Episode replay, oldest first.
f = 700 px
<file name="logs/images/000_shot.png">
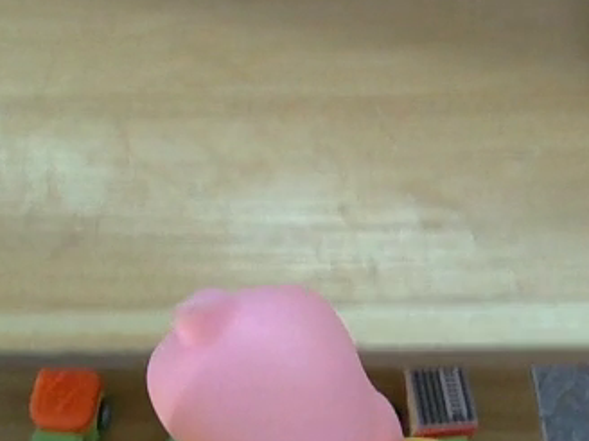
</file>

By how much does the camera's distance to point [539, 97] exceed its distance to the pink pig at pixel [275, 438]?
117 mm
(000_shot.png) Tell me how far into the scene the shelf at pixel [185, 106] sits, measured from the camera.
191 mm
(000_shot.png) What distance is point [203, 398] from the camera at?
76 mm
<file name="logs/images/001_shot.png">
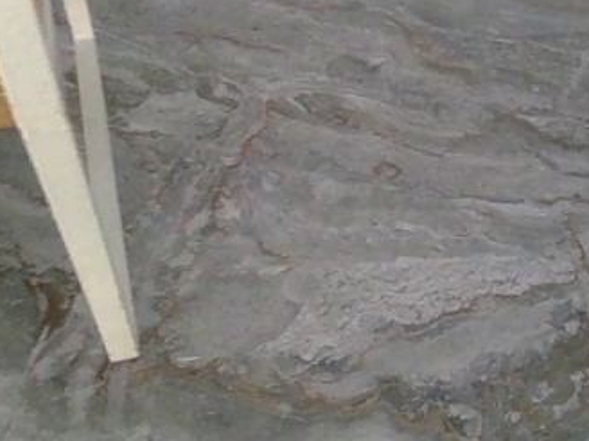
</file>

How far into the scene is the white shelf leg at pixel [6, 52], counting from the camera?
152 mm
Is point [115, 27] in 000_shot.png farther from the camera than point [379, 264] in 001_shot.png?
no
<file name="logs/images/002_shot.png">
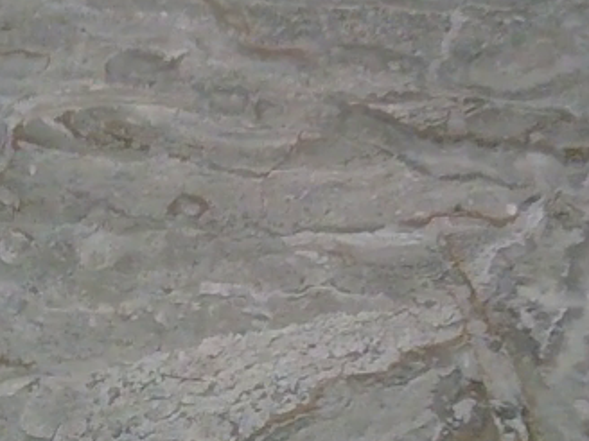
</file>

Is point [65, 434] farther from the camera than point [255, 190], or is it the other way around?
point [255, 190]
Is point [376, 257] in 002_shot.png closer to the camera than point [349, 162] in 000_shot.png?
no
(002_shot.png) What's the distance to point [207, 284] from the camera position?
245 mm
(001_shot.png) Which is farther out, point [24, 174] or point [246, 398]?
point [24, 174]
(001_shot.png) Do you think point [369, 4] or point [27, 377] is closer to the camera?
point [27, 377]
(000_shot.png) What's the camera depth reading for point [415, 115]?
189 mm
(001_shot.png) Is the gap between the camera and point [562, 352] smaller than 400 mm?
yes
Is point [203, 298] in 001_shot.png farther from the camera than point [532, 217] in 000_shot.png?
yes
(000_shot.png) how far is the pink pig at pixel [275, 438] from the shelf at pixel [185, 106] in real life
131 mm
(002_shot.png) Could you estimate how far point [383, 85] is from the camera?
307 mm
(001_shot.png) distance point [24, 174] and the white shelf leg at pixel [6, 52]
214 mm
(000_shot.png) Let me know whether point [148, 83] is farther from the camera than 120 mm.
yes
